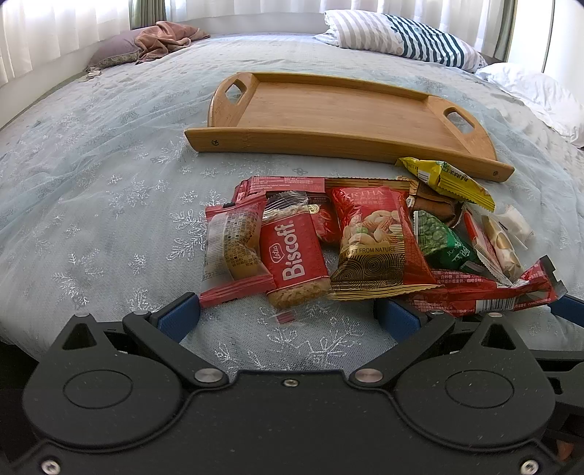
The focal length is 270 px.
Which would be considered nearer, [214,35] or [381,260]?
[381,260]

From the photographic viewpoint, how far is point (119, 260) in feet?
0.528

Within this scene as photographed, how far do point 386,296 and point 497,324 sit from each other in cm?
6.5

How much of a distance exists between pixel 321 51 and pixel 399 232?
94.9cm

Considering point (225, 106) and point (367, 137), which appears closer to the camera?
point (367, 137)

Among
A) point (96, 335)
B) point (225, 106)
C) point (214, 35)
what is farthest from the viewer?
point (214, 35)

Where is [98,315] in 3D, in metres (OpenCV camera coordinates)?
(-0.119, 0.052, 0.131)

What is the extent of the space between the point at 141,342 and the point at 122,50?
4.341 ft

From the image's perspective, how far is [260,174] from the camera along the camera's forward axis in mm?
234

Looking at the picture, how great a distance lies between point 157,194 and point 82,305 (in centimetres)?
11.2

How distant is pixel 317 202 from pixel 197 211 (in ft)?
0.297

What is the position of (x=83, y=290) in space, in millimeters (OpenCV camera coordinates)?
(-140, 41, 141)

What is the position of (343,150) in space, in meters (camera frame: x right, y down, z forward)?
(0.051, -0.077, 0.253)

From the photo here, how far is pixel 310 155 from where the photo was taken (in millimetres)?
260

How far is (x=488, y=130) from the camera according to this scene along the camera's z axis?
1.117 ft

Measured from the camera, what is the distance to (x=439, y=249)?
14.9cm

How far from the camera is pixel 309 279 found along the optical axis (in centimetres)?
14.2

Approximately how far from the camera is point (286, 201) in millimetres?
179

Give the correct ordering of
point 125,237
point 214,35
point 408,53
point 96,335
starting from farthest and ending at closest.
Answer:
1. point 214,35
2. point 408,53
3. point 125,237
4. point 96,335

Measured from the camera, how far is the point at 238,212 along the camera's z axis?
0.535 feet

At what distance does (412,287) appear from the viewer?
0.132m

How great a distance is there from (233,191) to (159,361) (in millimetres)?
165

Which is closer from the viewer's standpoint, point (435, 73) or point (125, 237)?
point (125, 237)
